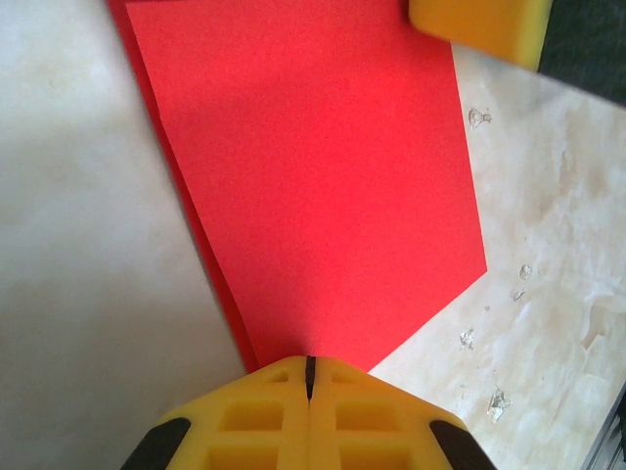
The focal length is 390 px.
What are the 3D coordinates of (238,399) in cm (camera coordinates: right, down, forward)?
(-1.3, 3.0, 7.1)

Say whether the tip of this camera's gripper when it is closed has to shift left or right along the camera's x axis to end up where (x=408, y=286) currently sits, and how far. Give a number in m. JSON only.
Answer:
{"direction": "right", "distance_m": 0.030}

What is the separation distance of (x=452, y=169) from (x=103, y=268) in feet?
0.35

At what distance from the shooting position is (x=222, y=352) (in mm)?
83

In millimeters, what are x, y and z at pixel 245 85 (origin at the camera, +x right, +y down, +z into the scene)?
(-13, -32, 79)

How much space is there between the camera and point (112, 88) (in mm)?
67

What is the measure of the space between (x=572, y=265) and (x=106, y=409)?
211 millimetres

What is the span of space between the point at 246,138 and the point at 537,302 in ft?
0.51

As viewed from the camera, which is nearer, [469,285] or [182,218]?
[182,218]

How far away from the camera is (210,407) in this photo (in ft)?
0.22

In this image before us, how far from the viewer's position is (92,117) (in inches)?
2.58

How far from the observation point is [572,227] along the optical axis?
18.8cm

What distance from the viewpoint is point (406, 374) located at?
0.12m

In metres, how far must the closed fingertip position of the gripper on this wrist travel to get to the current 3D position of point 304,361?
0.01

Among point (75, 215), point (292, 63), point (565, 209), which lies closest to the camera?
point (75, 215)

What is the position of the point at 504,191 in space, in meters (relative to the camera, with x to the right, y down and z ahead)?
(0.076, -0.018, 0.147)

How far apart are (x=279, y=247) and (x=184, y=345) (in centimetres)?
2.9

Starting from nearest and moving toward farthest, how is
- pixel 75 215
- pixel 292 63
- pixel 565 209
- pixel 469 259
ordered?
pixel 75 215
pixel 292 63
pixel 469 259
pixel 565 209

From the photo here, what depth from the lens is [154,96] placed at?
70 millimetres

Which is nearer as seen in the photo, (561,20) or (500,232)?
(561,20)

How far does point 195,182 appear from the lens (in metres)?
0.07

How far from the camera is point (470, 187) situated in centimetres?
13.3

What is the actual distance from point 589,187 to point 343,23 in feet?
0.57

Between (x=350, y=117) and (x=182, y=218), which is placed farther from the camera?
(x=350, y=117)

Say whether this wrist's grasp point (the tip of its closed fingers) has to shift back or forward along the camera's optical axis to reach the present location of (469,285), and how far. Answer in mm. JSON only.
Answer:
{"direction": "forward", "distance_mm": 44}

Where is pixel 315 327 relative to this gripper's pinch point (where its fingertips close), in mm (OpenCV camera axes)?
(1, -12, 2)
